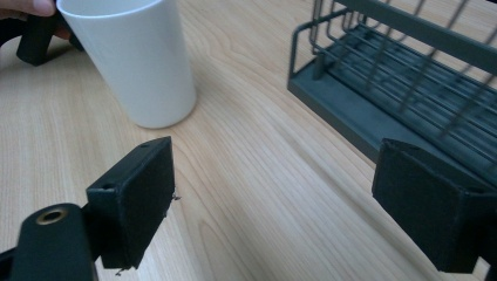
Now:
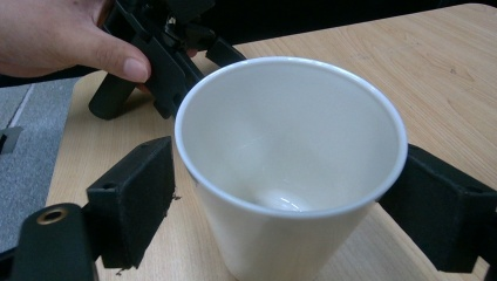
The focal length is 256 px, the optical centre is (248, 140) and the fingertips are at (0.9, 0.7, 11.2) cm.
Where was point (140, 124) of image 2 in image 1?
[64, 65]
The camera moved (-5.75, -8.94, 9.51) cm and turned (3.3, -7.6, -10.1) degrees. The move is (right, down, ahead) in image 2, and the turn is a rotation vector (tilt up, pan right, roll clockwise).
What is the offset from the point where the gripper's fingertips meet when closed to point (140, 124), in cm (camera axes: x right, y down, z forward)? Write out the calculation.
In image 1: (64, 65)
Lens distortion: small
Without the rotation = (64, 65) rotated by (-3.3, 7.6, 10.1) degrees = (126, 60)
Shift in y = 60 - 124 = -64 px
Pixels from centre = 60 - 140 = -80 px
Depth = (focal length * move down - pixels from centre * move ahead) / shift = (256 * (-8.94) - (-80) * 9.51) / (-64) = (-2288.64 - (-760.8)) / (-64) = -1527.84 / (-64) = 23.9 cm
Right of the camera = (x - centre x) * depth / focal length = (140 - 248) * 23.9 / 256 = -10.1 cm
Down from the camera = (y - centre y) * depth / focal length = (124 - 140) * 23.9 / 256 = -1.5 cm
Offset = (right, down, depth) - fingertips = (-10.1, -1.5, 23.9) - (0.9, 0.7, 11.2) = (-11.0, -2.2, 12.7) cm
Between the fingers? no
